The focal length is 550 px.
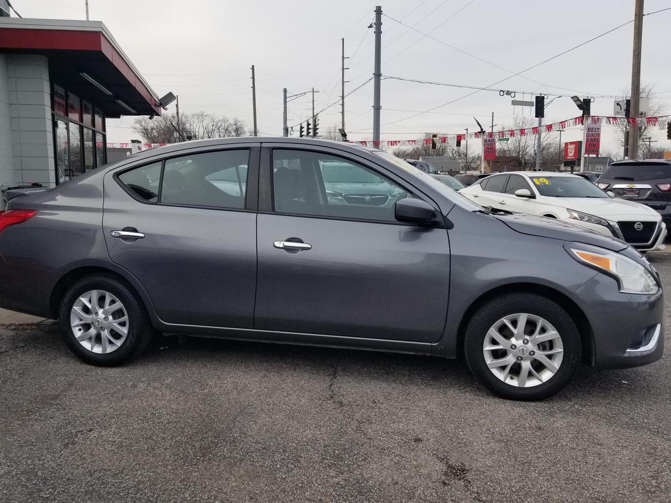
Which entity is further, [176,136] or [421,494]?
[176,136]

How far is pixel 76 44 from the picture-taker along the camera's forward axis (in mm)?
9180

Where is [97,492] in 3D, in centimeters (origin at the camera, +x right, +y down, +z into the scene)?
(-109, 111, 249)

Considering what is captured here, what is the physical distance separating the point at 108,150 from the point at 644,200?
3286 centimetres

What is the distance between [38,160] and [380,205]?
8042mm

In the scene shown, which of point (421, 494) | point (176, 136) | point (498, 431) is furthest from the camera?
point (176, 136)

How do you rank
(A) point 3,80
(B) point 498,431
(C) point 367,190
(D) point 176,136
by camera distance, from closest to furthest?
(B) point 498,431 < (C) point 367,190 < (A) point 3,80 < (D) point 176,136

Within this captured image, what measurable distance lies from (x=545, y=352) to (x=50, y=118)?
952 cm

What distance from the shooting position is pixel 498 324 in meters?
3.51

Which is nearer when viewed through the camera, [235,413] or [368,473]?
[368,473]

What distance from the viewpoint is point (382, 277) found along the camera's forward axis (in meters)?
3.63

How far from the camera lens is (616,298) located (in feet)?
11.2

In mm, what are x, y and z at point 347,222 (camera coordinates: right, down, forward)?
(80, -201, 3758)

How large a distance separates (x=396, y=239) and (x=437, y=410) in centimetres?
112

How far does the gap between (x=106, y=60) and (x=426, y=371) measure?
30.2ft

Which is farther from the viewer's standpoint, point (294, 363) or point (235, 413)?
point (294, 363)

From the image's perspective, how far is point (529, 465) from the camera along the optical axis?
110 inches

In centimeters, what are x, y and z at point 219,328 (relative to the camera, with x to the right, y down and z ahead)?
(-84, 56, 397)

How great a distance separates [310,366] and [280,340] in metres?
0.41

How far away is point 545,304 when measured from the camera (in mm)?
3442

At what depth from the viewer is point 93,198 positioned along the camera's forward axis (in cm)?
412

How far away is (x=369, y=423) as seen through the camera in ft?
10.6

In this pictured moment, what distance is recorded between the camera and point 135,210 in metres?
4.04
